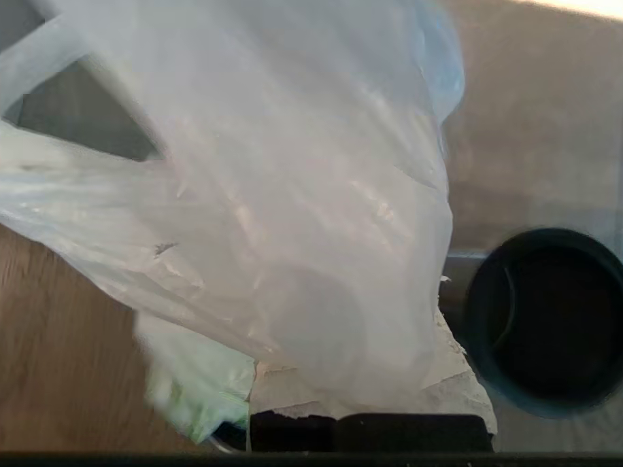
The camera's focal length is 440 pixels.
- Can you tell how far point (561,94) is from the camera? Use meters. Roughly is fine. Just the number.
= 0.87
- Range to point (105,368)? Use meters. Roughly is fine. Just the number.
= 0.74
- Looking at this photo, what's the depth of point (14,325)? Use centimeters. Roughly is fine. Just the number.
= 74
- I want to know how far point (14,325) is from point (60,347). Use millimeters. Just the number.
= 87
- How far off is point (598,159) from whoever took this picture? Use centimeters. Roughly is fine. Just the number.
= 86
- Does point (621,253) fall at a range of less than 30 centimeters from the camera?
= No.
